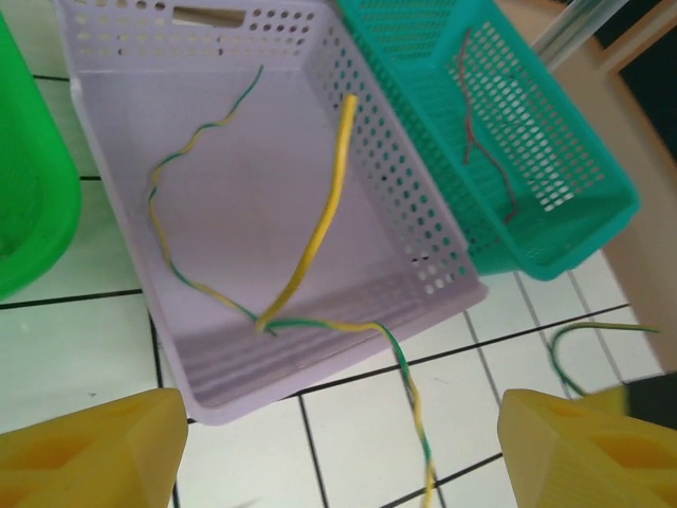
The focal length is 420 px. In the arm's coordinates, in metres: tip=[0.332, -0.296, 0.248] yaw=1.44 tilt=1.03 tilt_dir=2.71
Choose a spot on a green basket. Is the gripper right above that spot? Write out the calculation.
Green basket: at (38, 175)
Where the gripper would land: (186, 456)
Error right in the picture ≈ -0.116 m
Error up in the picture ≈ 0.136 m
Picture right, in the arm's axes = (cos(yaw), sin(yaw)) = (cos(1.44), sin(1.44)) = (0.130, 0.991)
Picture up, in the arm's axes = (-sin(yaw), cos(yaw)) = (-0.991, 0.130)
Move = error right × picture right + error up × picture up = -0.116 × (0.130, 0.991) + 0.136 × (-0.991, 0.130) = (-0.150, -0.097) m
Goal = tip + move = (0.332, -0.296) + (-0.150, -0.097) = (0.182, -0.393) m
Distance to move = √((-0.150)² + (-0.097)²) = 0.179 m
Lined up (within 0.02 m)? 0.179 ≥ 0.02, so no
